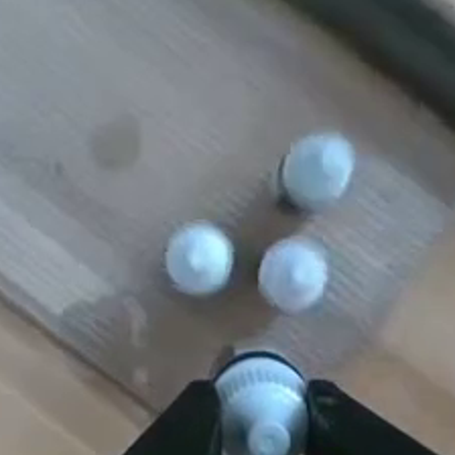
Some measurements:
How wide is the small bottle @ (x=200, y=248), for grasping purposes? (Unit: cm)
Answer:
Approx. 2.1 centimetres
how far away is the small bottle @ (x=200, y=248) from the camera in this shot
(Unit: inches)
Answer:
Approx. 7.9 inches
